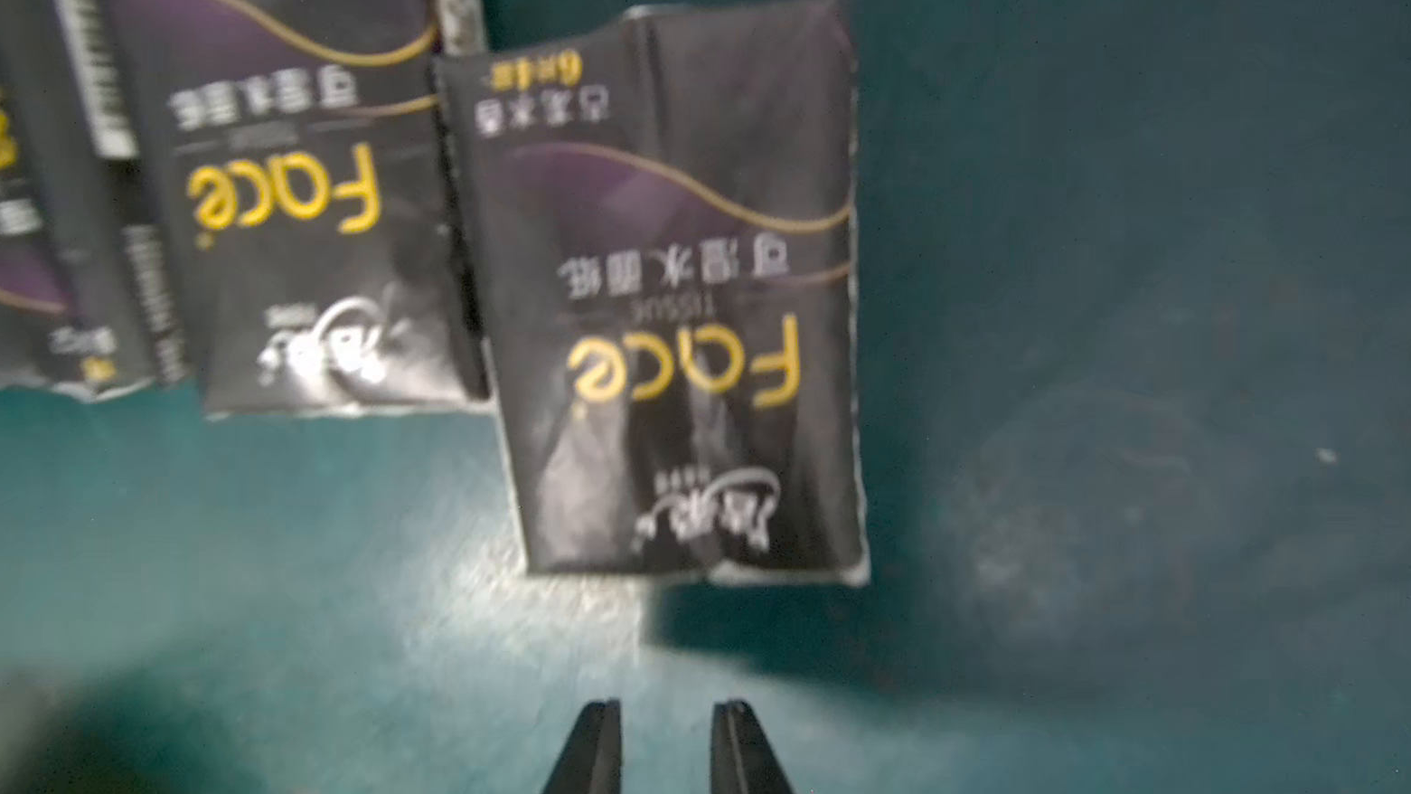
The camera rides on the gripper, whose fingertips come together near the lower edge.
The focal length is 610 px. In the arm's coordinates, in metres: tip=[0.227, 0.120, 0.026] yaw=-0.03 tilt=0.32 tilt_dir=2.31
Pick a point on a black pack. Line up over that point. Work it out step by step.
Black pack: pixel (653, 146)
Spot straight below the gripper: (663, 681)
Gap right in the picture ≈ 0.002 m
Gap up in the picture ≈ 0.082 m
Picture right, in the arm's axes = (cos(yaw), sin(yaw)) = (cos(-0.03), sin(-0.03)) = (1.000, -0.030)
Picture up, in the arm's axes = (-sin(yaw), cos(yaw)) = (0.030, 1.000)
Move = gap right × picture right + gap up × picture up = 0.002 × (1.000, -0.030) + 0.082 × (0.030, 1.000) = (0.004, 0.082) m
Goal = tip + move = (0.227, 0.120) + (0.004, 0.082) = (0.231, 0.202) m
Length of the move = √(0.004² + 0.082²) = 0.082 m
Lined up before the move (within 0.02 m)? 0.082 ≥ 0.02, so no
